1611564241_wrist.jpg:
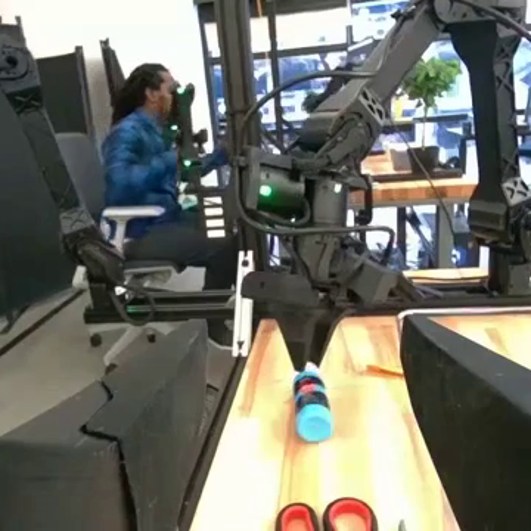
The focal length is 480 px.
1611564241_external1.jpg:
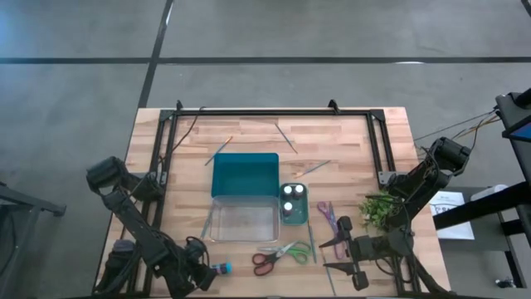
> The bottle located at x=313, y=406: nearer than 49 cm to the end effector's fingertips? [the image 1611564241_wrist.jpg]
yep
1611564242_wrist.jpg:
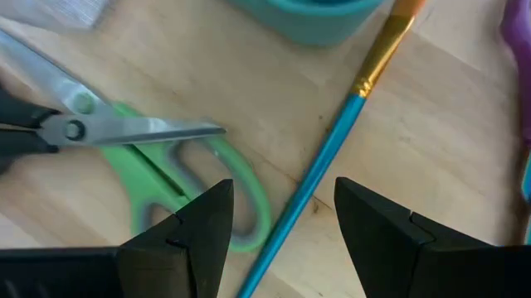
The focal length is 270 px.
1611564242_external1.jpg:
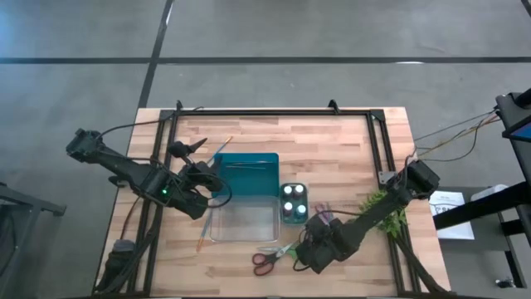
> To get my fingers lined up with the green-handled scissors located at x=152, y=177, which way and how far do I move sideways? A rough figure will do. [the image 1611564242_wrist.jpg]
7 cm left
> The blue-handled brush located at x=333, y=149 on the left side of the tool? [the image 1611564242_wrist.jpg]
nope
